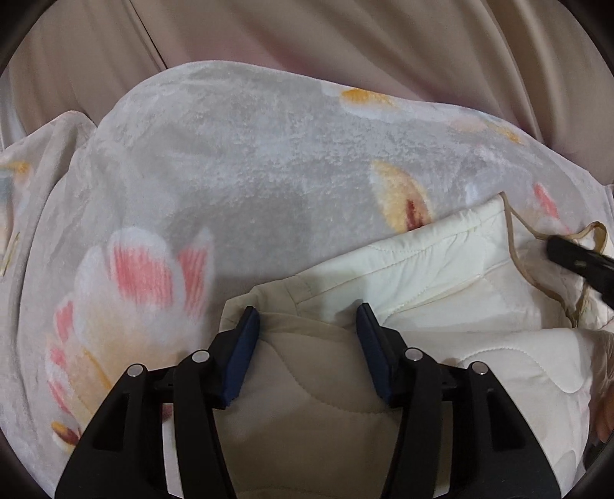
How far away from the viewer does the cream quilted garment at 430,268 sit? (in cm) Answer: Its depth is about 11.6 cm.
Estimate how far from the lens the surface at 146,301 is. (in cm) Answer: 11.6 cm.
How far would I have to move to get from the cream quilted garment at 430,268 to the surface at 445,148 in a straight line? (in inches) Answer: Approximately 4.8 in.
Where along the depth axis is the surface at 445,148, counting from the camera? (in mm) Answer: I'd say 166 mm.
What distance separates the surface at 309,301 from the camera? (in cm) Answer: 11.2 cm.
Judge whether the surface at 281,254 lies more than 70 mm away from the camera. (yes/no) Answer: yes
